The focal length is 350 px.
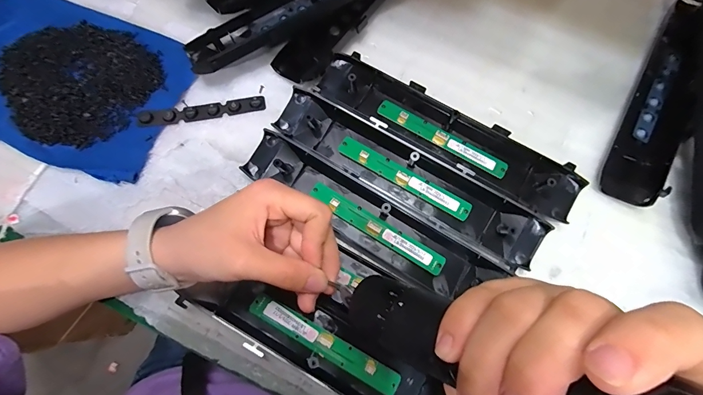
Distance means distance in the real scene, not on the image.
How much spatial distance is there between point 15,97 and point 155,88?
0.426 feet

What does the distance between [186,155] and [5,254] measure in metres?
0.156

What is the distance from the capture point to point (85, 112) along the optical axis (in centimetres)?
35.2

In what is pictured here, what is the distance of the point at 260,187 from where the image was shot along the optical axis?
238mm

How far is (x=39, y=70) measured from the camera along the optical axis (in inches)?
14.33

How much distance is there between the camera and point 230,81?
377mm

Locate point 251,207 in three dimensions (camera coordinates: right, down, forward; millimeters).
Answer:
(-66, 7, 235)

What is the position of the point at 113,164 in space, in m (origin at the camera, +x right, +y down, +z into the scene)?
(-0.230, -0.032, 0.340)

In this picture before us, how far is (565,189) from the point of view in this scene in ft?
1.121

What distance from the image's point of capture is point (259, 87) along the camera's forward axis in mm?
375

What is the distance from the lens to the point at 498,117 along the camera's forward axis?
14.55 inches

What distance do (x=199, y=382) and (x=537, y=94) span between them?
0.479 m

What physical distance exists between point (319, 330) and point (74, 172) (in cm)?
28.0

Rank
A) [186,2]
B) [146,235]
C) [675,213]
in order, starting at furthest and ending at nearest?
[186,2] > [675,213] > [146,235]

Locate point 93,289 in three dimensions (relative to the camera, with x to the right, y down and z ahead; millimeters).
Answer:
(-193, 69, 263)

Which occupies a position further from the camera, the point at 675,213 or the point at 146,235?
the point at 675,213

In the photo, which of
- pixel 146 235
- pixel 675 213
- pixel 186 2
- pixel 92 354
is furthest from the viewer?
pixel 92 354

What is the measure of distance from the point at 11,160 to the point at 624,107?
0.621 metres

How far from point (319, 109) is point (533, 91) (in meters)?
0.233

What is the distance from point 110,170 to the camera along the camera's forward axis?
0.337 m

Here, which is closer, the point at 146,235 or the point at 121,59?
the point at 146,235

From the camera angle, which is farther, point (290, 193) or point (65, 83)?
point (65, 83)

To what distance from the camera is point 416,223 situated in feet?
1.048
